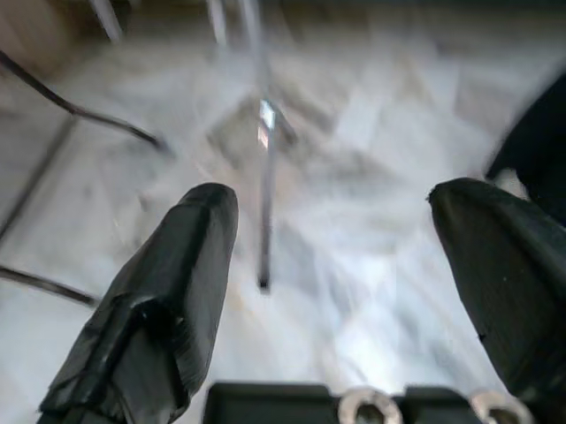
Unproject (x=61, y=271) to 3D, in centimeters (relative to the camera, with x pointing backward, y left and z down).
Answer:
(-80.7, 51.1, 14.7)

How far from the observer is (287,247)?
0.847 metres

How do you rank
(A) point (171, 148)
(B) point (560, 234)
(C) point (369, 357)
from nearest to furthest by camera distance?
(B) point (560, 234), (C) point (369, 357), (A) point (171, 148)

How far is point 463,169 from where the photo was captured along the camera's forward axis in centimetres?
96.5

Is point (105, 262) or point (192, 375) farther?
point (105, 262)

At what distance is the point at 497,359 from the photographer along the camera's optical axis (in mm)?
72

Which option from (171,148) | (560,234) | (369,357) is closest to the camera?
(560,234)

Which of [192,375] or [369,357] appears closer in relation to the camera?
[192,375]

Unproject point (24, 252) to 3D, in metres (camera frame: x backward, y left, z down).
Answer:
(-0.831, 0.615, 0.105)

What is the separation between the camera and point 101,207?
89.7 cm

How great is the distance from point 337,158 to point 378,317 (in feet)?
1.458

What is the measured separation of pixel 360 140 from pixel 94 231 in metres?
0.752

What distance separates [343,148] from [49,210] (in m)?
0.793

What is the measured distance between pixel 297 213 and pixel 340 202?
11.6 cm

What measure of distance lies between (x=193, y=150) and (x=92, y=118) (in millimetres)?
263

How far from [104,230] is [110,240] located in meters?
0.036

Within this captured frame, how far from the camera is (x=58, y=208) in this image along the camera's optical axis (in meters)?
0.895

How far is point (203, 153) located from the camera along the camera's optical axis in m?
1.003

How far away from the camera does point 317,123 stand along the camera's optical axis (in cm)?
107.5

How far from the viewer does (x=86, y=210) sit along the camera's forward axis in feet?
2.927

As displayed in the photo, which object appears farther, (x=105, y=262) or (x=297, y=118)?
(x=297, y=118)

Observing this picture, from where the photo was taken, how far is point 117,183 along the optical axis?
939 millimetres

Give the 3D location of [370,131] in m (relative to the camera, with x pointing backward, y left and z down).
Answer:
(-1.053, -0.258, -0.228)
